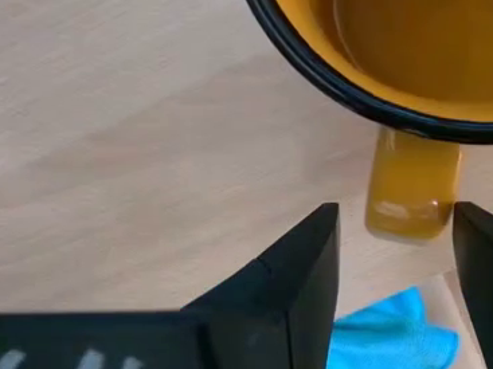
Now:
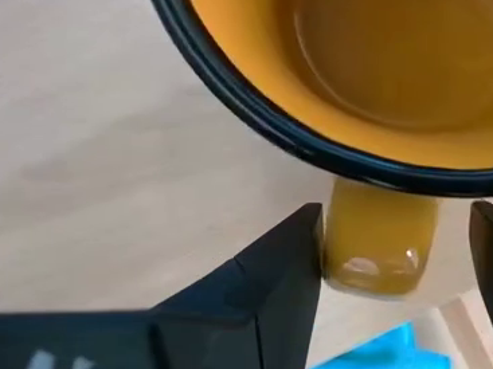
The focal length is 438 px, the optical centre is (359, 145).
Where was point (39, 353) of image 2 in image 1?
on the gripper
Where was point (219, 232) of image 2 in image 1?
[256, 195]
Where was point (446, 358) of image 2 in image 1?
[454, 334]
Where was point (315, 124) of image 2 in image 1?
[356, 85]
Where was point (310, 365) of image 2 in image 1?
[333, 317]
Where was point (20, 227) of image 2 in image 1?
[85, 184]
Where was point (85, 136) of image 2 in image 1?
[143, 106]
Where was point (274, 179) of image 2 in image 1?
[307, 149]
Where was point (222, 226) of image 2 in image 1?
[259, 189]
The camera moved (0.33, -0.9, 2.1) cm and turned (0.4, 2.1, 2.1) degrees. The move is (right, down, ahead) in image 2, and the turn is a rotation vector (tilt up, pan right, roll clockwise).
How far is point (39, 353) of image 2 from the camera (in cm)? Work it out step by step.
Match in image 1: it moves with the camera, so can't triangulate
Depth by eye ≈ 3.6 cm
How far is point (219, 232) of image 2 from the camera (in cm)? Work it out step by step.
Match in image 1: (256, 195)
Lens distortion: small
With the camera's turn undone = (256, 195) rotated by (-0.4, -2.1, -2.1) degrees = (241, 203)
Shift in y = 203 - 232 = -29 px
Pixels from centre = 203 - 145 = 58 px
Depth = (focal length × move down - pixels from centre × move ahead) / shift = (438 × (-0.9) - 58 × 2.1) / (-29) = (-394.2 - 121.8) / (-29) = -516 / (-29) = 17.8 cm
